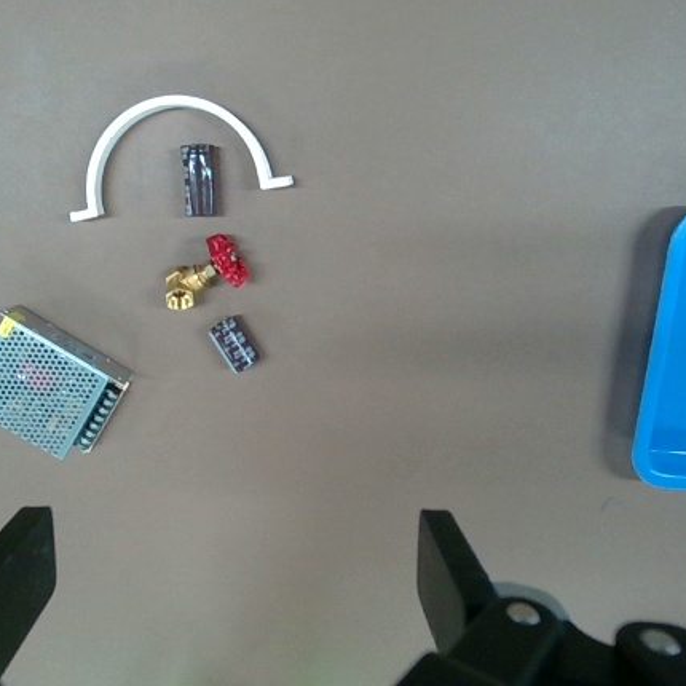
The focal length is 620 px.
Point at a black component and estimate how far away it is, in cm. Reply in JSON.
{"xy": [197, 155], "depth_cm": 53.5}
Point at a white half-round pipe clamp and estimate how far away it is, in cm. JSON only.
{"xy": [158, 104], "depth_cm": 53.0}
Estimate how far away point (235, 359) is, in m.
0.57
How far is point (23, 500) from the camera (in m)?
0.64
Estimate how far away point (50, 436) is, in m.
0.59
